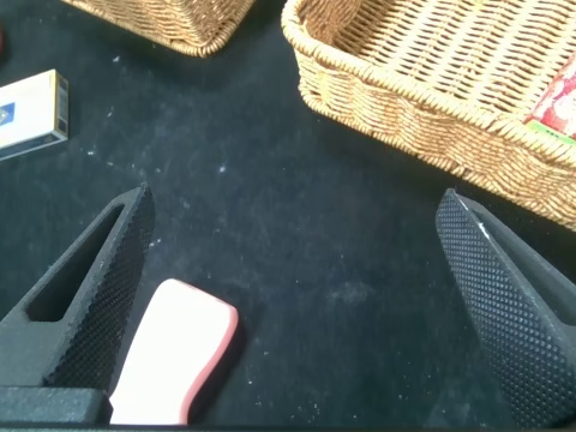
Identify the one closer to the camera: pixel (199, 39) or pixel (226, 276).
pixel (226, 276)
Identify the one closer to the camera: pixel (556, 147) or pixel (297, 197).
pixel (556, 147)
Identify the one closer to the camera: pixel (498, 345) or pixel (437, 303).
pixel (498, 345)
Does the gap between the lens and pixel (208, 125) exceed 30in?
Nope.
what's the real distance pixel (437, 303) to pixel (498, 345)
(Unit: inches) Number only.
5.8
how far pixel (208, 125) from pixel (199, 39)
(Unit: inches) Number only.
2.8
